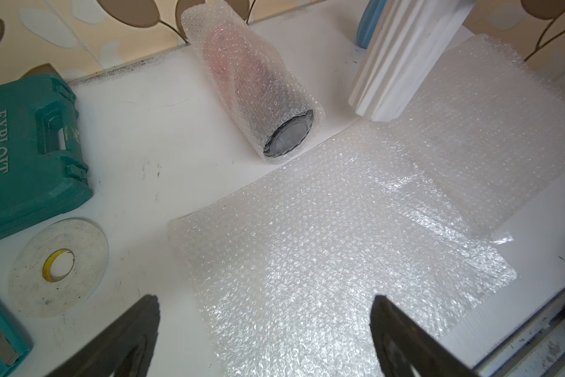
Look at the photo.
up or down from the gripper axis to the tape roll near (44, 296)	down
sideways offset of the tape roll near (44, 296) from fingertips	0.294 m to the left
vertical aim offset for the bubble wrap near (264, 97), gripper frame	0.054 m up
